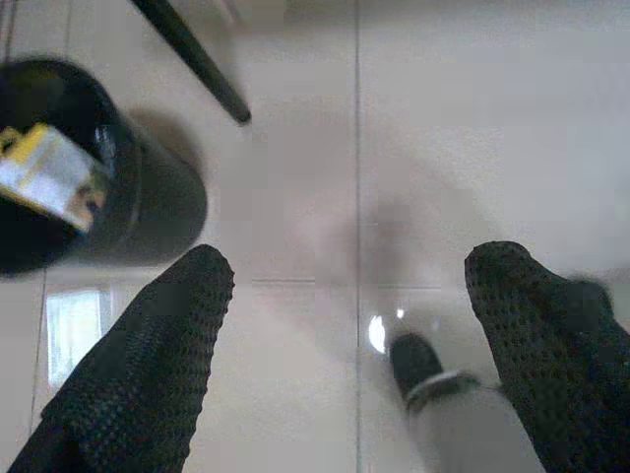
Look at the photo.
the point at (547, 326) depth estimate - 0.068 m
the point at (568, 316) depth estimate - 0.065 m
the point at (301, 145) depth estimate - 0.627 m
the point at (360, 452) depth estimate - 0.556 m
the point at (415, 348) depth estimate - 0.511 m
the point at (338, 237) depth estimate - 0.604 m
